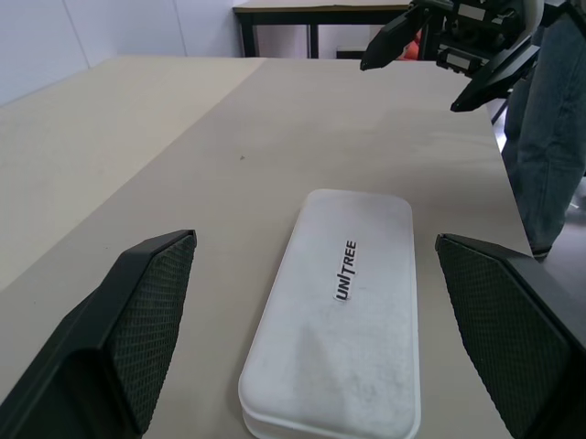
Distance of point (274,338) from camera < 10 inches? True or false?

true

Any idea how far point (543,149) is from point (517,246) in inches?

It comes to 35.9 inches.

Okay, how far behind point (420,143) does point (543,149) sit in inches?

Approximately 22.3 inches.

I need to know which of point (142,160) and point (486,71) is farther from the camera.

Point (142,160), by depth.

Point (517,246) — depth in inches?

The camera is 10.9 inches from point (517,246).

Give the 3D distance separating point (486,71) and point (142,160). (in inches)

Looks like 15.1 inches.

